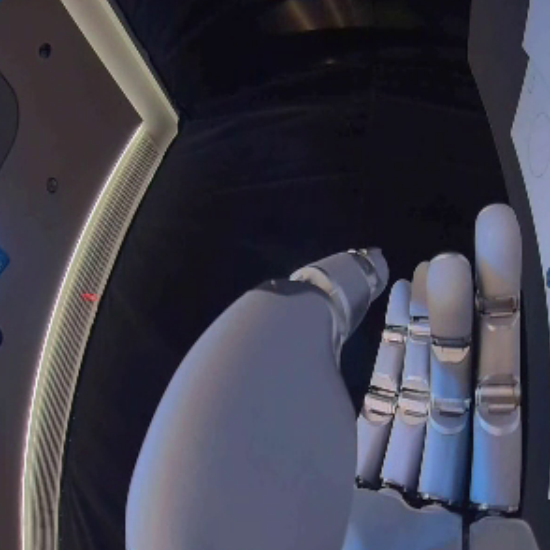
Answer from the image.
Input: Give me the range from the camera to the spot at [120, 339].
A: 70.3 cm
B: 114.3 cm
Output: B: 114.3 cm
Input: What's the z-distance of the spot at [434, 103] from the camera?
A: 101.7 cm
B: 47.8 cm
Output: A: 101.7 cm
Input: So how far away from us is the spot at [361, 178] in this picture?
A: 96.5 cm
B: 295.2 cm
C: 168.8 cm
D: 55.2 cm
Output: A: 96.5 cm
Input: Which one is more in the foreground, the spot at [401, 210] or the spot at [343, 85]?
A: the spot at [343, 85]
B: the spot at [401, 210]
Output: B: the spot at [401, 210]
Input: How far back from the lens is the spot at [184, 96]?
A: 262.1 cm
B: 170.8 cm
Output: B: 170.8 cm
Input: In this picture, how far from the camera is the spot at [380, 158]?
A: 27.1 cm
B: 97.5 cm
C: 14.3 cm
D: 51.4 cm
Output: B: 97.5 cm
